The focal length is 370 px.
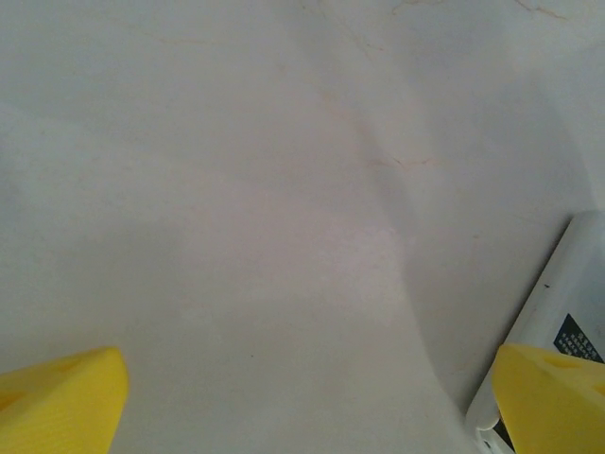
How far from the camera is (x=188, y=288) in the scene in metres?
0.115

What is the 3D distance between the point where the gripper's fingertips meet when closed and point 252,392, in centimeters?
3.7

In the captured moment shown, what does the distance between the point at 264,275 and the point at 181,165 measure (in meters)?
0.044

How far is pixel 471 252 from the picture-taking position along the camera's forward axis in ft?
0.541

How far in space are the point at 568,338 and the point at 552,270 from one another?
0.032 meters

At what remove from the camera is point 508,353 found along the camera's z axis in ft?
0.287

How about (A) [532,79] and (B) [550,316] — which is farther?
(A) [532,79]

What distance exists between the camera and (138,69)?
114 millimetres

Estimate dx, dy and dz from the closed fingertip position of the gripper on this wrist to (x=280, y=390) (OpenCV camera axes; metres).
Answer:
(-0.009, 0.020, 0.031)

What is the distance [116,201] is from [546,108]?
21.3cm

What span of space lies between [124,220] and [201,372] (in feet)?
0.169

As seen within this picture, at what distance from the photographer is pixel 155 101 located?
0.377 ft

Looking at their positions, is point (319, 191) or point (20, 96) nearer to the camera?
point (20, 96)

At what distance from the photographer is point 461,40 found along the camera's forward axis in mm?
174

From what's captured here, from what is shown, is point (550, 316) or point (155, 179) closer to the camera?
point (155, 179)

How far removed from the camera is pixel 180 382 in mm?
111

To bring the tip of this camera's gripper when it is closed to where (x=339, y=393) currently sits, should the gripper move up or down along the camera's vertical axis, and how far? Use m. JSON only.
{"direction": "down", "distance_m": 0.025}

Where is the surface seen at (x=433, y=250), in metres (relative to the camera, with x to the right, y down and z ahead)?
(0.055, 0.010, 0.156)

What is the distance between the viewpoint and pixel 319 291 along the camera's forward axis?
0.435 ft

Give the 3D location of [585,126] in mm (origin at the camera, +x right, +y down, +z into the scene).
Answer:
(162, -57, 211)

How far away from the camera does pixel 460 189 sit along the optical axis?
0.542ft

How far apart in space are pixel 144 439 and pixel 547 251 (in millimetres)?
195

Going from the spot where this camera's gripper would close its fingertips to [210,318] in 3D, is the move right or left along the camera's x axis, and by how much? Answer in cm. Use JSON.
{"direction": "left", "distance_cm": 3.1}

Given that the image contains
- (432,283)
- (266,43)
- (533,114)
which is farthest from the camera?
(533,114)

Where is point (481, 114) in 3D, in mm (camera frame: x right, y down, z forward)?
(85, -53, 175)

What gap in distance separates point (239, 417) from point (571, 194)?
0.660ft

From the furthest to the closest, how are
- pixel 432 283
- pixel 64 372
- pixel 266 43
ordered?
pixel 432 283
pixel 266 43
pixel 64 372
